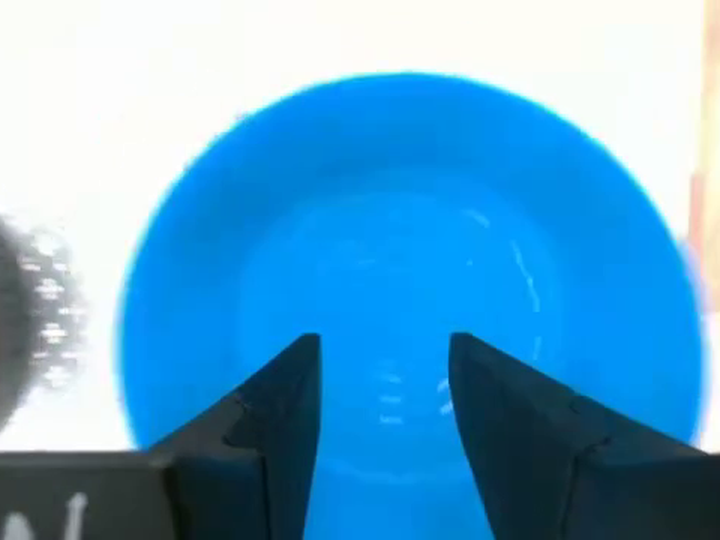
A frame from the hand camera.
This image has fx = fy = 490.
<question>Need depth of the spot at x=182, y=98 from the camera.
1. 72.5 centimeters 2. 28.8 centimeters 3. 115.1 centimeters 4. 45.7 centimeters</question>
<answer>2.</answer>
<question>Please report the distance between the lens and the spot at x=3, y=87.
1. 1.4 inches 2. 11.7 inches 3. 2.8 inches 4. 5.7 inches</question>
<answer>2.</answer>
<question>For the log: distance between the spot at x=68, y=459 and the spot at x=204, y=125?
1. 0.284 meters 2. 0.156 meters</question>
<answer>1.</answer>
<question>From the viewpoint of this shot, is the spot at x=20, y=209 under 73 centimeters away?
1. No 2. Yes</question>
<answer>2.</answer>
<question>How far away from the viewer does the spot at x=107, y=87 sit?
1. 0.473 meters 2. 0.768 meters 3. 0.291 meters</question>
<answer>3.</answer>
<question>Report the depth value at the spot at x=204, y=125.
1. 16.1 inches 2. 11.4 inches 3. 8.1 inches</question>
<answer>2.</answer>
